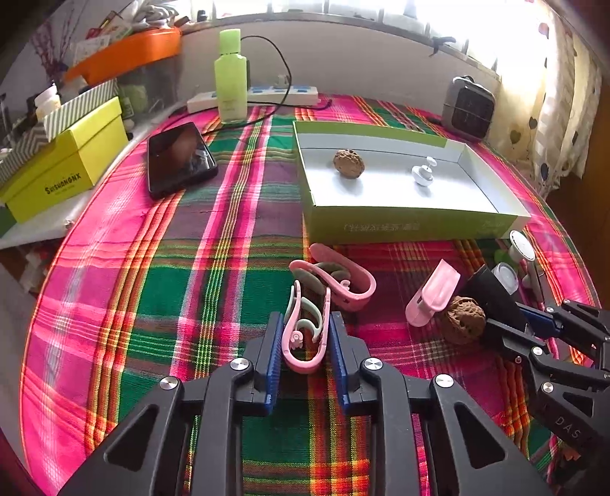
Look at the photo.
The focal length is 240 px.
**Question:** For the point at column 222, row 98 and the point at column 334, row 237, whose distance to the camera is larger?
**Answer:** The point at column 222, row 98 sits farther back.

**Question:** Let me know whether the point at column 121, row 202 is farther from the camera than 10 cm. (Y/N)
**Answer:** Y

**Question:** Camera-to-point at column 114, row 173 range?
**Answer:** Its depth is about 22.5 cm.

